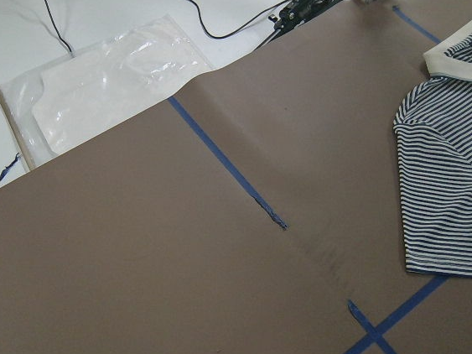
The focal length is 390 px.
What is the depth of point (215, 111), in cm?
54.9
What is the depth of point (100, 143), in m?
0.532
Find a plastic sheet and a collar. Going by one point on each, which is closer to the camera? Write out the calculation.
Plastic sheet: at (75, 96), depth ≈ 70.4 cm
Collar: at (441, 64), depth ≈ 56.3 cm
Comparison: 56.3 < 70.4
Answer: collar
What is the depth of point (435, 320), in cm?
41.2
